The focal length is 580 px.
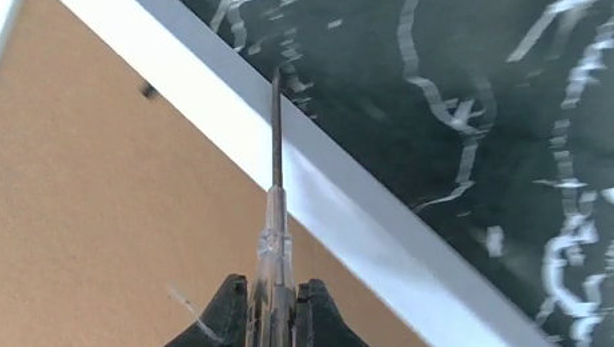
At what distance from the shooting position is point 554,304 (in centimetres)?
18.0

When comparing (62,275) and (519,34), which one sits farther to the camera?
(62,275)

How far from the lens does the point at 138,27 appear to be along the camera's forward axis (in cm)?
19.7

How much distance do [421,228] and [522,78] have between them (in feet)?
0.18

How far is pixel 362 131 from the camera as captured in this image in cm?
19.1

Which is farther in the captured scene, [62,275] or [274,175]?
[62,275]

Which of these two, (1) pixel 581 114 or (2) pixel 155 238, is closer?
(1) pixel 581 114

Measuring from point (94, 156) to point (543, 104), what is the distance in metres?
0.16

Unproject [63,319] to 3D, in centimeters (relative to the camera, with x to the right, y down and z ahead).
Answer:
(-10.9, 6.6, 25.4)

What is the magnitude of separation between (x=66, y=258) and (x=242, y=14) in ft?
0.42

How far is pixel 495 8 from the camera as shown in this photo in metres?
0.17

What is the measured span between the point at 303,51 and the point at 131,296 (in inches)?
4.78

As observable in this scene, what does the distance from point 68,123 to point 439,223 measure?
144mm

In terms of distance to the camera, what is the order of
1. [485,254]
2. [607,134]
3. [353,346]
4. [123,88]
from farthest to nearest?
[123,88] > [485,254] > [607,134] > [353,346]

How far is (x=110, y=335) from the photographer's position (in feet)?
0.80

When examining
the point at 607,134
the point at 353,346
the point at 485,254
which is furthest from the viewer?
the point at 485,254

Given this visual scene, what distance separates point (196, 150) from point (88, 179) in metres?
0.06

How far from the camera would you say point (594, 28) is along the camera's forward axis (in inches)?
6.24

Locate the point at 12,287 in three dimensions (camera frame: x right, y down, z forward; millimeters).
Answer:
(-137, 53, 263)

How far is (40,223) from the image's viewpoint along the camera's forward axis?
244 millimetres

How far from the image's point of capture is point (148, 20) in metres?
0.19

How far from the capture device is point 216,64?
7.58 inches

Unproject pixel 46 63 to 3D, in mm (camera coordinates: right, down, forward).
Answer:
(-100, -42, 224)
